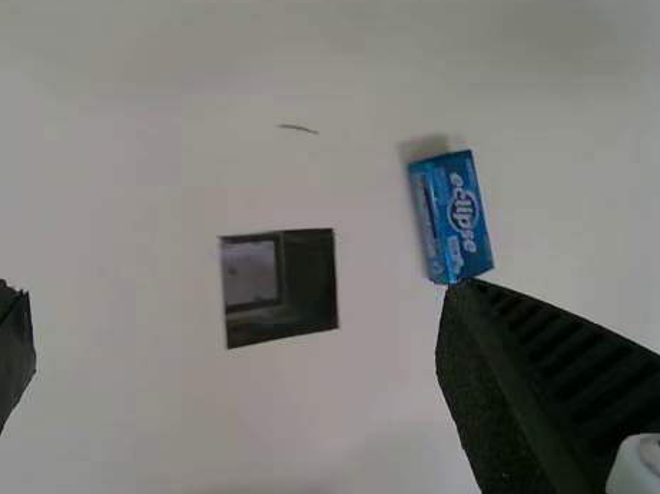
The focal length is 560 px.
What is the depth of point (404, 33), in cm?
33.5
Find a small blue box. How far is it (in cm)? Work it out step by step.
Pixel: (443, 182)
Opposite edges: (419, 224), (483, 212)
Size in the image = √((483 - 419)² + (224 - 212)²) = 65 px
Actual size ≈ 3.9 cm
Depth = focal length · actual size / size in the image = 560 · 3.9 / 65 = 33.6 cm
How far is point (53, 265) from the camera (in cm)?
25.8
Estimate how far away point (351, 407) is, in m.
0.332
